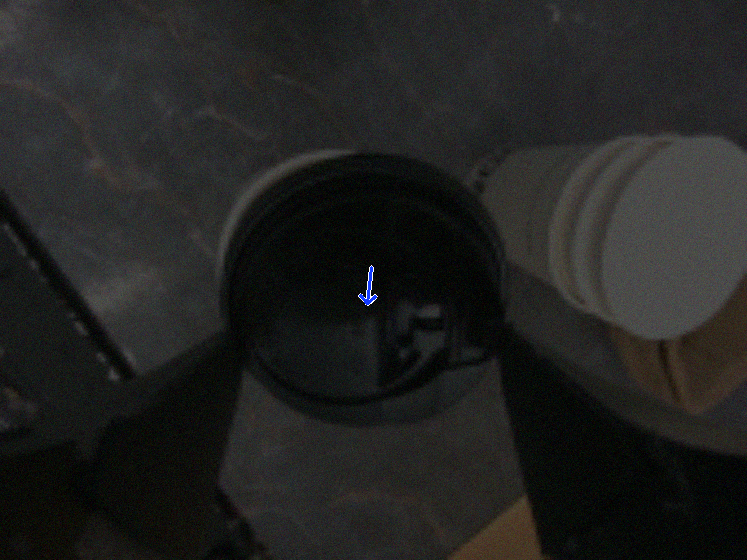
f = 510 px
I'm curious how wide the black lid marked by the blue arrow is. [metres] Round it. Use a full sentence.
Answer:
The width of the black lid marked by the blue arrow is 0.08 m.
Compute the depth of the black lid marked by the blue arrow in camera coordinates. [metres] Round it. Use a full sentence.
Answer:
Along the camera's viewing axis, the black lid marked by the blue arrow is 0.15 m out.
